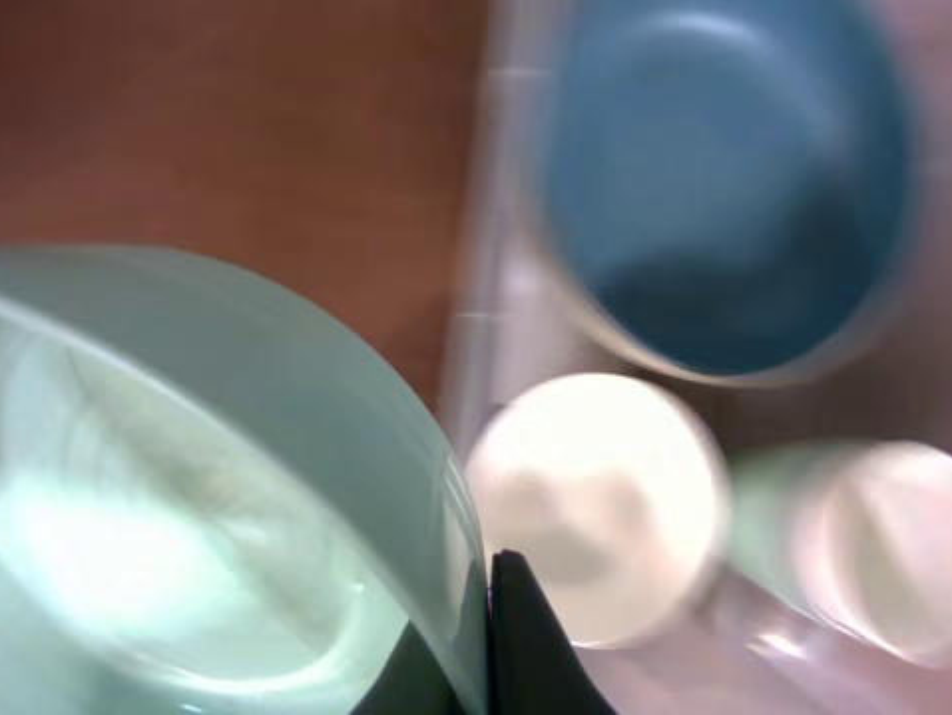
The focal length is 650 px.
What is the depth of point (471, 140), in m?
0.344
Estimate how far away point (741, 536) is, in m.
0.308
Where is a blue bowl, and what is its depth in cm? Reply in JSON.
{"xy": [723, 156], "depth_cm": 34.4}
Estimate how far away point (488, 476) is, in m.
0.328
